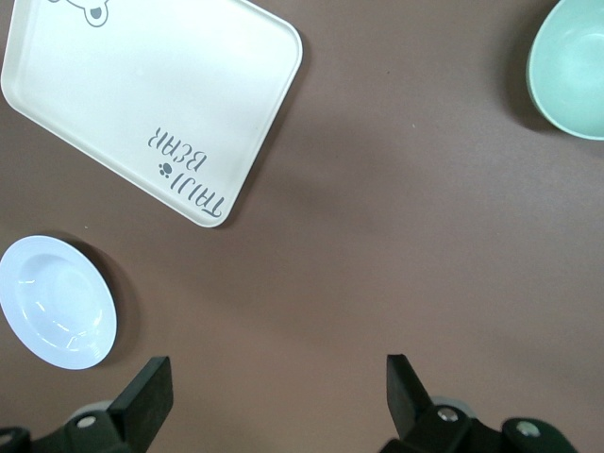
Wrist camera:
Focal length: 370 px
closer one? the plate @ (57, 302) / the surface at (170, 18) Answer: surface at (170, 18)
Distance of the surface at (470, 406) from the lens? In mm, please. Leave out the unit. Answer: 454
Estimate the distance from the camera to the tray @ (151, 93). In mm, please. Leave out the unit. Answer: 466
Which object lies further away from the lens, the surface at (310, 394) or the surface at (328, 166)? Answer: surface at (310, 394)
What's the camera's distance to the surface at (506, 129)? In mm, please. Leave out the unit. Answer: 375
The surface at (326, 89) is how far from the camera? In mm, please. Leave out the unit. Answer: 413
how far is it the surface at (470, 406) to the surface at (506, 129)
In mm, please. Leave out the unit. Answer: 335
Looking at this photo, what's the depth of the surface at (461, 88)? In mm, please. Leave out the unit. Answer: 377
